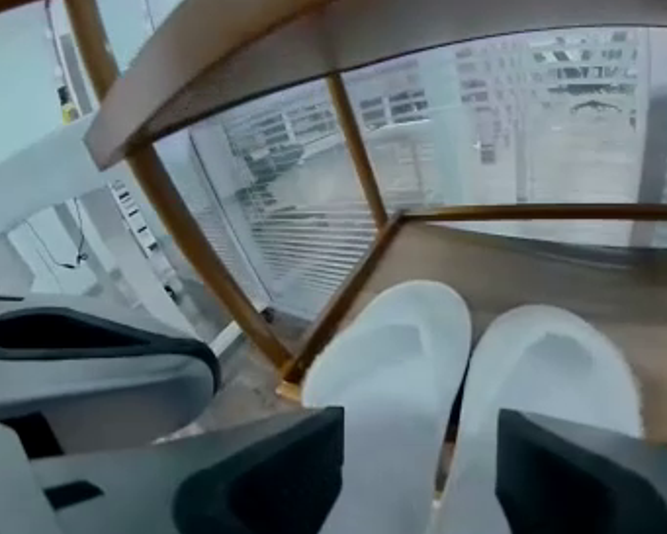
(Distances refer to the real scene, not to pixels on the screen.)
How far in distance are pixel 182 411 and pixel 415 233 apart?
1.139ft

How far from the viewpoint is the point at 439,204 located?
51.7 cm

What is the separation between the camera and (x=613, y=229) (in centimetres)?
29.7

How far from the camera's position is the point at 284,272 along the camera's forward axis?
100.6 cm

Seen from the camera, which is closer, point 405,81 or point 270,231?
point 405,81

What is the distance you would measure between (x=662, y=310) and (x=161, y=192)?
1.367 ft

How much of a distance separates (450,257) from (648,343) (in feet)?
0.737

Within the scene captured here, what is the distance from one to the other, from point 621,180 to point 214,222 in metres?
1.137

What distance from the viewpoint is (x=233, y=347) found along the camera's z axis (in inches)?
41.52

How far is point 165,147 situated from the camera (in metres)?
0.694

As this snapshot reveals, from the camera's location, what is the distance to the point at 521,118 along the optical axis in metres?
0.333

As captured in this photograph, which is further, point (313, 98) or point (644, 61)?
point (313, 98)

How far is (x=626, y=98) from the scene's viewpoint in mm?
217

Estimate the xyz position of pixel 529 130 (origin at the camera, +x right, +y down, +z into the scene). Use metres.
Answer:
(0.268, -0.202, 0.335)

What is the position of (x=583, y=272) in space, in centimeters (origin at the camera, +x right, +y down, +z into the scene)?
(25.4, 0.6, 23.2)

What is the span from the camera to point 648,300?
174 mm

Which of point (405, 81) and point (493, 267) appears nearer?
point (493, 267)

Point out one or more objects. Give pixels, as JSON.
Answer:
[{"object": "slippers", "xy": [533, 368]}]
